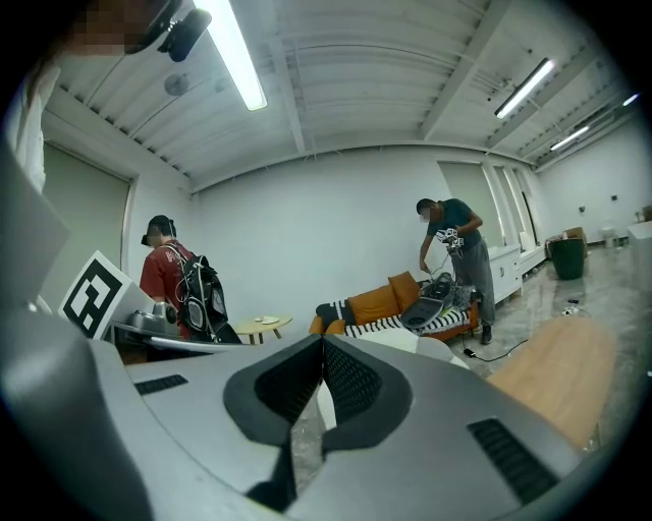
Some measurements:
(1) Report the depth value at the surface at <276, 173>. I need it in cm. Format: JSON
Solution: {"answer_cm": 208.0}
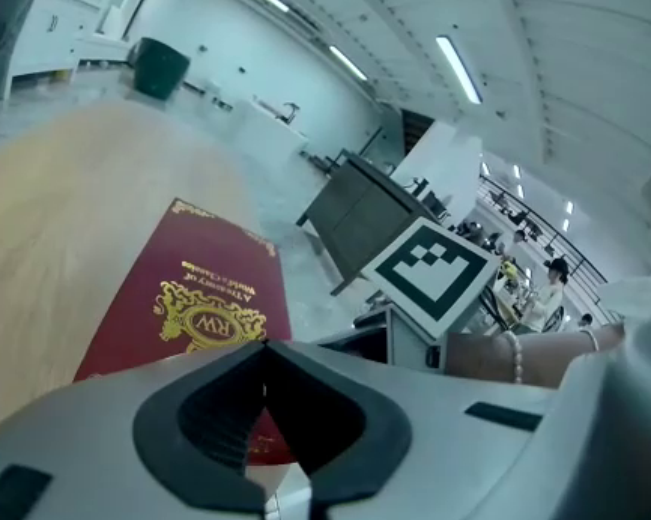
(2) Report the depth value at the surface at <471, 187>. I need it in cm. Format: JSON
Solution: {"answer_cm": 522.8}
